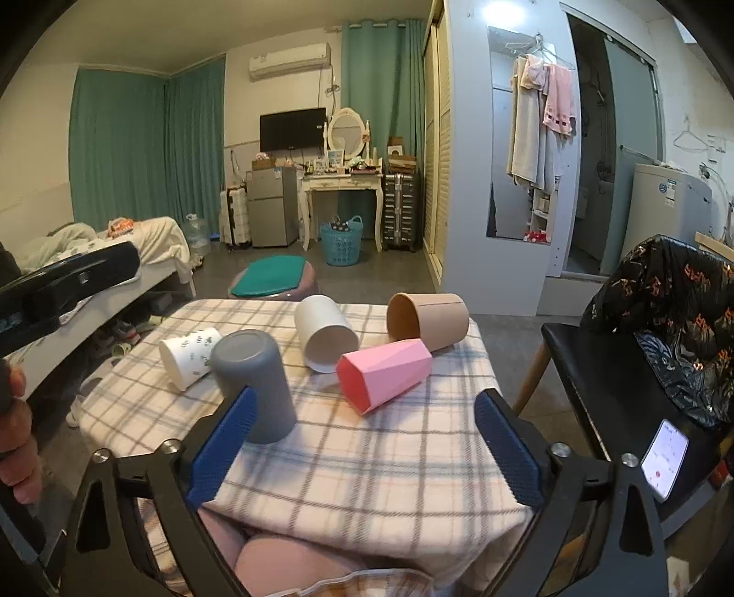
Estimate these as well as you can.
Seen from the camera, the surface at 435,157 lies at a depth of 1.85 m.
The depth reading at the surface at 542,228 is 1.26 m.
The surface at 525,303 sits 1.45 m from the camera.
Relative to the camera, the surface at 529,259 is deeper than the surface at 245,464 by 1.10 m.
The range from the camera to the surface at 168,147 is 2.57 m.
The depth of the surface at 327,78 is 2.17 m.
